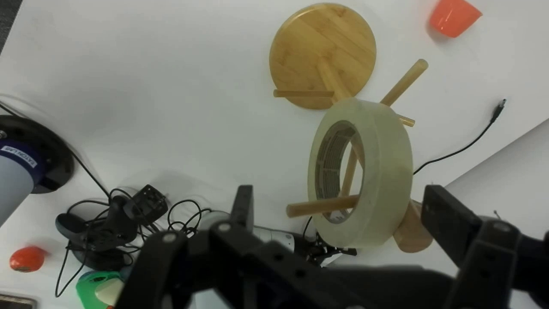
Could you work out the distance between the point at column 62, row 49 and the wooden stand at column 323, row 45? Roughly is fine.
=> around 37cm
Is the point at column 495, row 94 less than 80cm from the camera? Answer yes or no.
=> yes
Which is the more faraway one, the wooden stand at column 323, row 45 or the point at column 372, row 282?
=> the wooden stand at column 323, row 45
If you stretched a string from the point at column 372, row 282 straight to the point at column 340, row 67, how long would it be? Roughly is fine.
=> around 42cm
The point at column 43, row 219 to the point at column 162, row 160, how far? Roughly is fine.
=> around 30cm
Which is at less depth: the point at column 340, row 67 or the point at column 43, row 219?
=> the point at column 340, row 67
